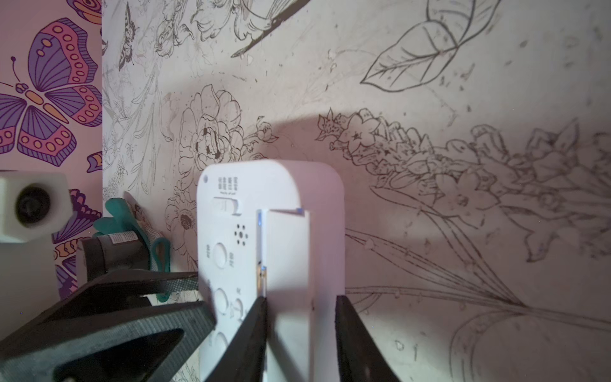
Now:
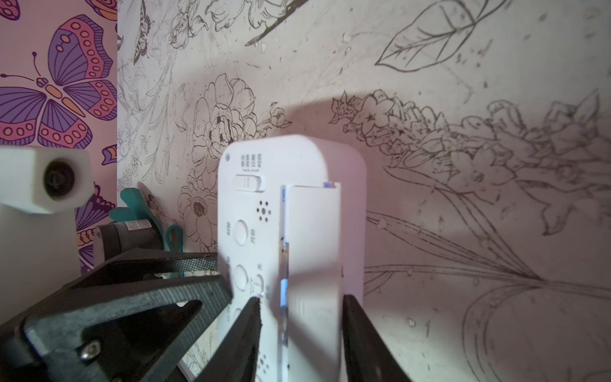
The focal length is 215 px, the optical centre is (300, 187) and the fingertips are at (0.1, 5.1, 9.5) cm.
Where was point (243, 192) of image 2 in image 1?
[221, 214]
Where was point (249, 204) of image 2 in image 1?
[227, 227]
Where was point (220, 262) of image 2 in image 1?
[201, 285]
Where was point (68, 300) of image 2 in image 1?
[39, 338]
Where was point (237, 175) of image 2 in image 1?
[215, 198]
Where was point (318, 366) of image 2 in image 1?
out of view
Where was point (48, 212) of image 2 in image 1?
[21, 241]
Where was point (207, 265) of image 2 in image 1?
[192, 285]
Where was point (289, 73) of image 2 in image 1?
[275, 87]
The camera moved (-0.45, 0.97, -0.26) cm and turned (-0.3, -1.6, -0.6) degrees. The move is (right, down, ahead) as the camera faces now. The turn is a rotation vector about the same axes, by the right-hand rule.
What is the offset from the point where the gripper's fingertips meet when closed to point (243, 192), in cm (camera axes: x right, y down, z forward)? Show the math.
In image 1: (221, 214)
Lens distortion: small
With the camera's turn undone = (221, 214) rotated by (0.3, 1.6, 0.6) degrees = (228, 212)
Parallax in y = 212 - 192 = 20 px
Pixels from centre = 212 - 187 = 25 px
Depth = (focal length * move down - pixels from centre * move ahead) / parallax = (215 * 0.97 - 25 * (-0.26)) / 20 = (208.55 - (-6.5)) / 20 = 215.05 / 20 = 10.8 cm
Right of the camera = (x - centre x) * depth / focal length = (243 - 300) * 10.8 / 215 = -2.9 cm
Down from the camera = (y - centre y) * depth / focal length = (192 - 187) * 10.8 / 215 = 0.3 cm
From the fingertips = (right, down, depth) - fingertips = (-2.9, 0.3, 10.8) - (0.1, 5.1, 9.5) = (-3.0, -4.8, 1.3) cm
Between the fingers? no
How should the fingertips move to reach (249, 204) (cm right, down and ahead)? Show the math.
In image 1: (227, 227)
Lens distortion: small
With the camera's turn undone = (227, 227) rotated by (0.3, 1.6, 0.6) degrees = (233, 225)
Parallax in y = 225 - 204 = 21 px
Pixels from centre = 225 - 187 = 38 px
Depth = (focal length * move down - pixels from centre * move ahead) / parallax = (215 * 0.97 - 38 * (-0.26)) / 21 = (208.55 - (-9.88)) / 21 = 218.43 / 21 = 10.4 cm
Right of the camera = (x - centre x) * depth / focal length = (249 - 300) * 10.4 / 215 = -2.5 cm
Down from the camera = (y - centre y) * depth / focal length = (204 - 187) * 10.4 / 215 = 0.8 cm
From the fingertips = (right, down, depth) - fingertips = (-2.5, 0.8, 10.4) - (0.1, 5.1, 9.5) = (-2.6, -4.3, 0.9) cm
Between the fingers? no
